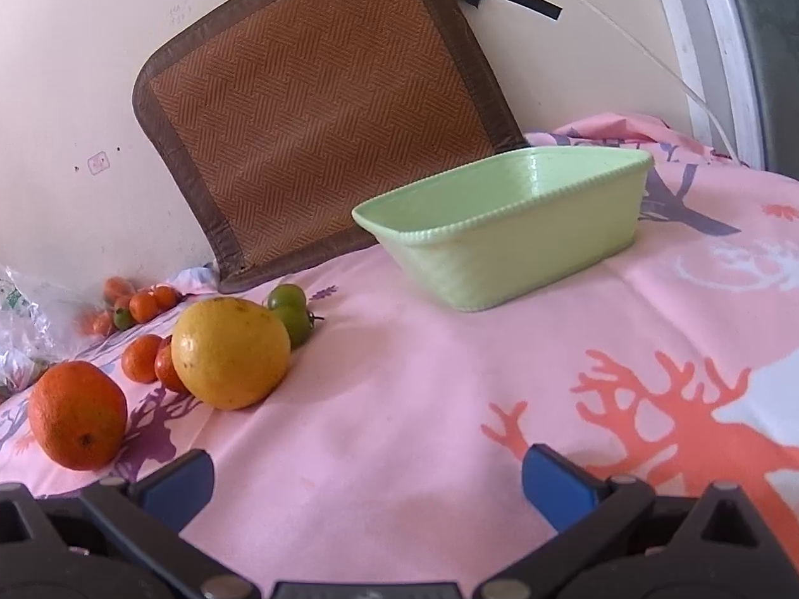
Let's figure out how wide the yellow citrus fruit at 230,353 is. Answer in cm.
6.3
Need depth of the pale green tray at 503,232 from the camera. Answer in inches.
8.5
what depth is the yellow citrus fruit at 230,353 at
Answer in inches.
8.9
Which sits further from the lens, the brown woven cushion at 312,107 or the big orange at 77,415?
brown woven cushion
